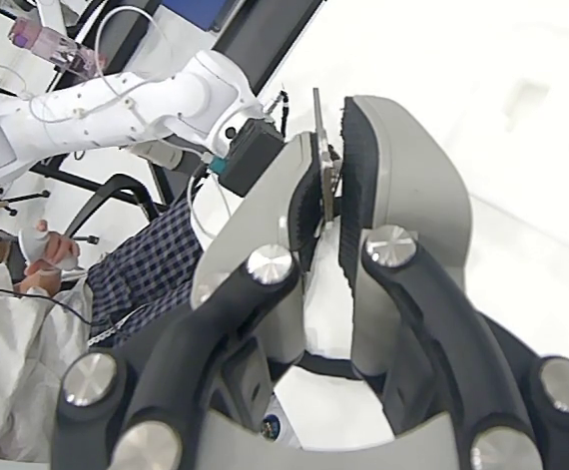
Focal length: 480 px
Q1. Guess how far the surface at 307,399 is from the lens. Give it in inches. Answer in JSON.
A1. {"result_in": 23.2}

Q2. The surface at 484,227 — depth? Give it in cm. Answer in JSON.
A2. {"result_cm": 47.1}

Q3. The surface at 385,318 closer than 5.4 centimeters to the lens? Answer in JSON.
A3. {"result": false}

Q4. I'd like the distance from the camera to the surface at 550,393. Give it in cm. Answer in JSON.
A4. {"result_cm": 7.0}

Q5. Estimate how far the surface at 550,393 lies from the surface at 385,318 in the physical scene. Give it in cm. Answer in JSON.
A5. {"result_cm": 2.9}

